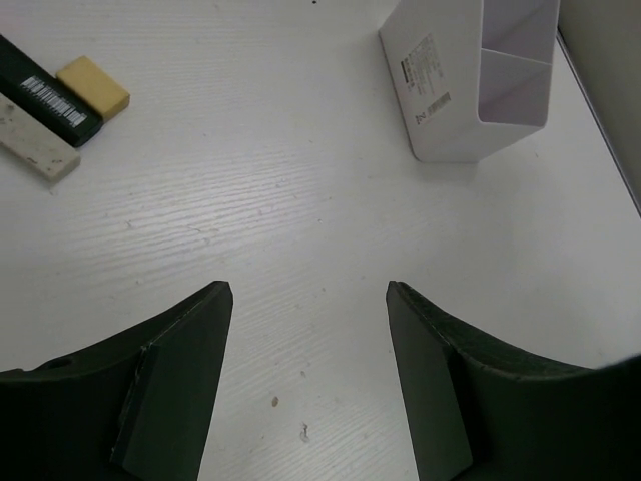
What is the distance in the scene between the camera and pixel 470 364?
0.230ft

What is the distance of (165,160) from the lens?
0.245 meters

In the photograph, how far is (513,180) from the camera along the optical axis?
0.415 m

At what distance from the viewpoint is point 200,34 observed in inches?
11.02

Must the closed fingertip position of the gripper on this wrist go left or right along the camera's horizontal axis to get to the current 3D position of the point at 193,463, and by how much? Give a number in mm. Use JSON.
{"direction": "left", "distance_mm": 30}

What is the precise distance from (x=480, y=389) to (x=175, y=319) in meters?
0.076

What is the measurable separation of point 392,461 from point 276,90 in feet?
0.919

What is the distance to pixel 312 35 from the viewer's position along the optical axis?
33.1 cm

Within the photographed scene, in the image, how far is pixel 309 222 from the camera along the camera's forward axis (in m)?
0.283

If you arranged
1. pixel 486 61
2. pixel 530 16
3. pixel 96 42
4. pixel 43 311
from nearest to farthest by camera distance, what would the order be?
pixel 43 311 → pixel 96 42 → pixel 486 61 → pixel 530 16

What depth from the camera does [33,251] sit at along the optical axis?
0.656 feet

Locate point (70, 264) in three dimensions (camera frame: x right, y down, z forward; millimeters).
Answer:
(-134, 9, 206)

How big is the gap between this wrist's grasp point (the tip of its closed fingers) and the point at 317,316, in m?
0.121

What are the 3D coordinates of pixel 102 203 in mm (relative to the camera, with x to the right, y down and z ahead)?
(-126, -24, 221)

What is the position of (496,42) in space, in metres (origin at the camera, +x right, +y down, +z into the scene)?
(0.160, -0.188, 0.358)

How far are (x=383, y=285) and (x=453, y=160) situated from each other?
150mm

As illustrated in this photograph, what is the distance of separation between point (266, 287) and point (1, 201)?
0.487 ft

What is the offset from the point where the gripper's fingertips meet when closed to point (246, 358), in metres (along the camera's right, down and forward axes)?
(-0.041, 0.052, 0.088)

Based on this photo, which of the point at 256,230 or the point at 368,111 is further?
the point at 368,111

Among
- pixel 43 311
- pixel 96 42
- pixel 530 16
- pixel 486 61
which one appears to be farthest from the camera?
pixel 530 16

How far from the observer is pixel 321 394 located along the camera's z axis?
253mm

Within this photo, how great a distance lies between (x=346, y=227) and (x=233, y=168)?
3.63 inches

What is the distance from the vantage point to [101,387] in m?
0.064

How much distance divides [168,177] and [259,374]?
0.438ft

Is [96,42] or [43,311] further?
[96,42]

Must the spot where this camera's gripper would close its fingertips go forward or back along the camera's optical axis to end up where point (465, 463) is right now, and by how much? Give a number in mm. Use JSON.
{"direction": "back", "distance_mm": 75}

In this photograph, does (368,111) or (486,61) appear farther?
(368,111)
